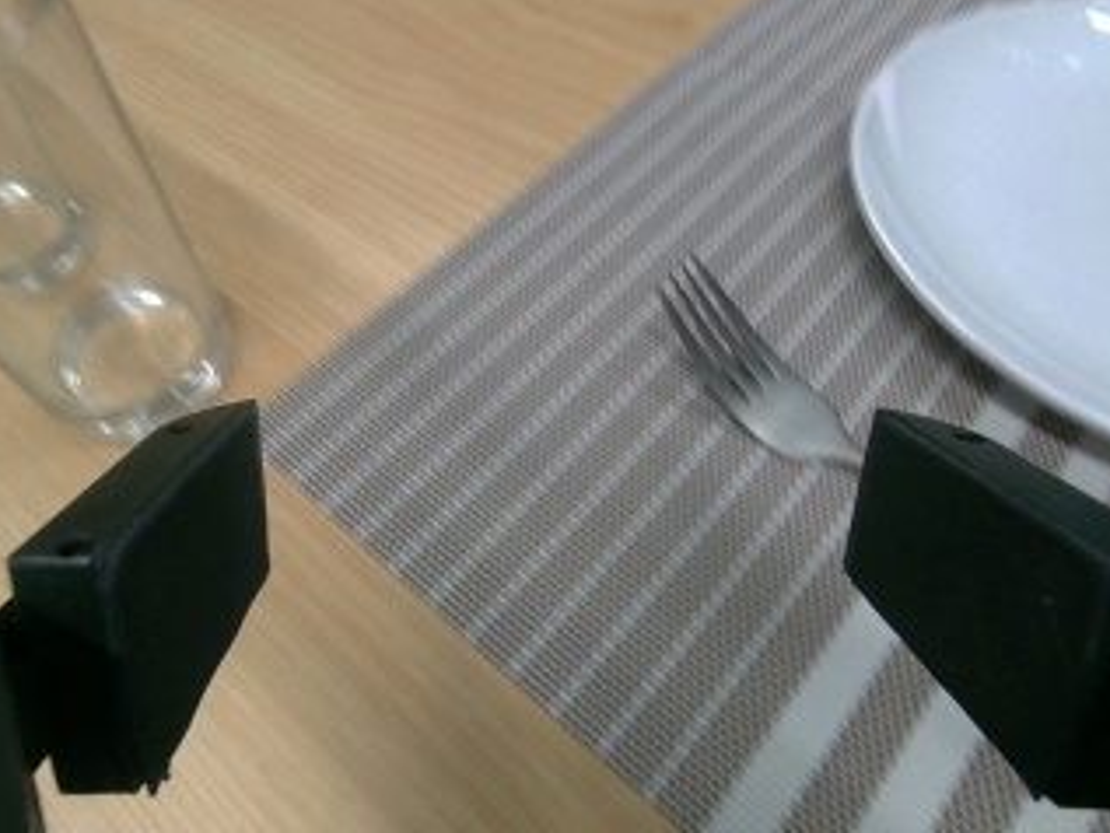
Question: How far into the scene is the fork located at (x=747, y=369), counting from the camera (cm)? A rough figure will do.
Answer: The camera is 21 cm from the fork located at (x=747, y=369).

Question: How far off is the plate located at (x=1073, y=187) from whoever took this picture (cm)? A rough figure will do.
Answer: Estimated at 24 cm.

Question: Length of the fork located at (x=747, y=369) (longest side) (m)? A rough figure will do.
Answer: About 0.07 m, I think.

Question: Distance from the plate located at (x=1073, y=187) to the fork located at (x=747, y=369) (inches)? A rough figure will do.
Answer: Straight line: 5 in.

